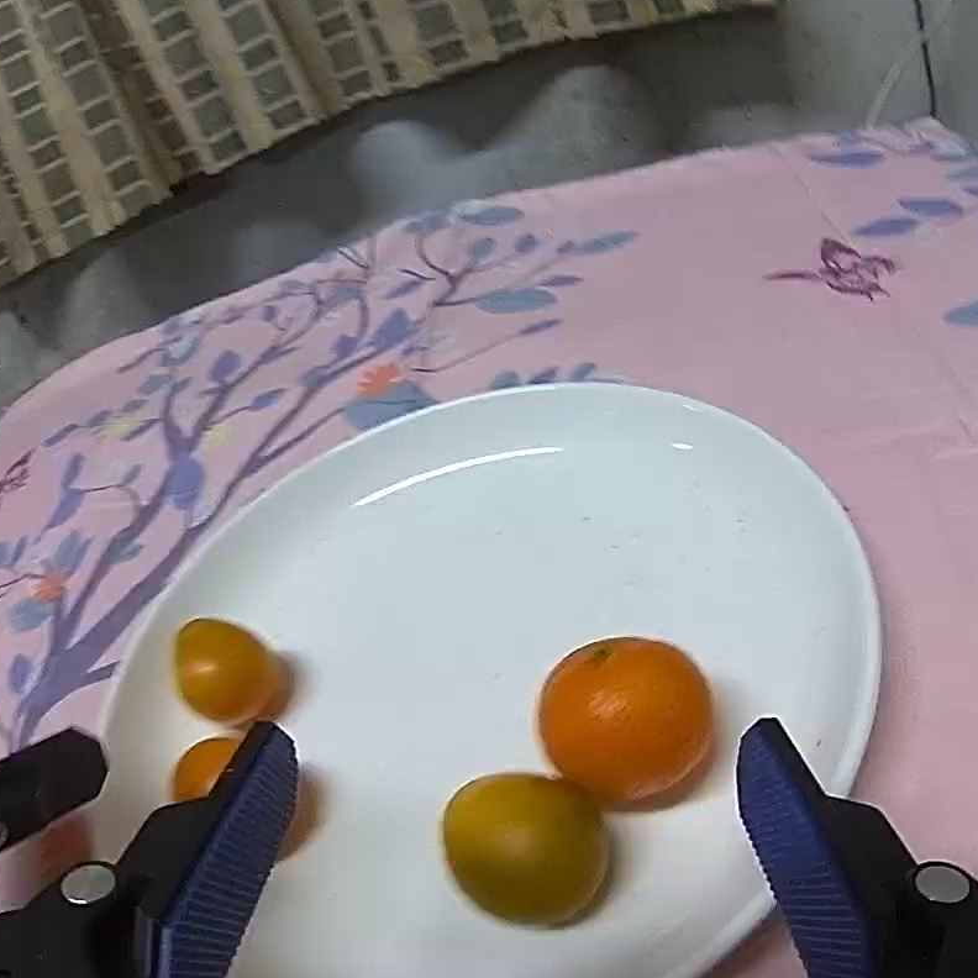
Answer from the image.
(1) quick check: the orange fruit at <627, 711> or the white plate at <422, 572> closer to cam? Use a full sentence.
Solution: Of the white plate at <422, 572> and the orange fruit at <627, 711>, the one nearer the lens is the orange fruit.
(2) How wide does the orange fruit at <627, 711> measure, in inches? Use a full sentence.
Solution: The physical width of the orange fruit at <627, 711> comes out to 1.7 in.
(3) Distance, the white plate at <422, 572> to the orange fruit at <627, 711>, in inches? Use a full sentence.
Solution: In the real scene, the white plate at <422, 572> and the orange fruit at <627, 711> are separated by 5.3 in, point to point.
